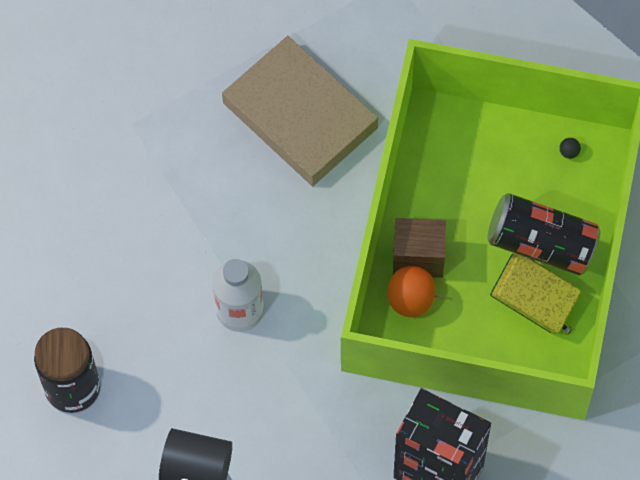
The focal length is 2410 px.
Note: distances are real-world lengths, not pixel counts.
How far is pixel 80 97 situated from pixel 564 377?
73.5cm

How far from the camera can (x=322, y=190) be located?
302.2 centimetres

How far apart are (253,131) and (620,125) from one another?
463mm

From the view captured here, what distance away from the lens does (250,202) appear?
301.7 centimetres

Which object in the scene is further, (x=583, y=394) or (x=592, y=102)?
(x=592, y=102)

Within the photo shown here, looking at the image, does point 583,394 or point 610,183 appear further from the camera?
point 610,183

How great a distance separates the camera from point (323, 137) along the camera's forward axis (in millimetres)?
3014

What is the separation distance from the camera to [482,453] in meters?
2.788

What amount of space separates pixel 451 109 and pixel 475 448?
53.2 cm

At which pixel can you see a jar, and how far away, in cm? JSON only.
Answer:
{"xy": [67, 370], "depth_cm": 279.9}

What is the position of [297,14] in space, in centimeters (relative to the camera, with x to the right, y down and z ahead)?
(-2.9, -29.1, 311.7)

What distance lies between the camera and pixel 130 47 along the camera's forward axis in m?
3.102

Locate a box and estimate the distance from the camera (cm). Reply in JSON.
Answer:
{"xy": [300, 110], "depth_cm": 302.9}

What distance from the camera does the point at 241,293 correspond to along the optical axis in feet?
9.380

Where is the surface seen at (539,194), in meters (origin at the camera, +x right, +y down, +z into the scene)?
(0.274, -0.057, 3.014)

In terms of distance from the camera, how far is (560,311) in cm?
291.2

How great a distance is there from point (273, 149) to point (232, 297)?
0.258 metres

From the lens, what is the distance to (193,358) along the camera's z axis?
115.71 inches
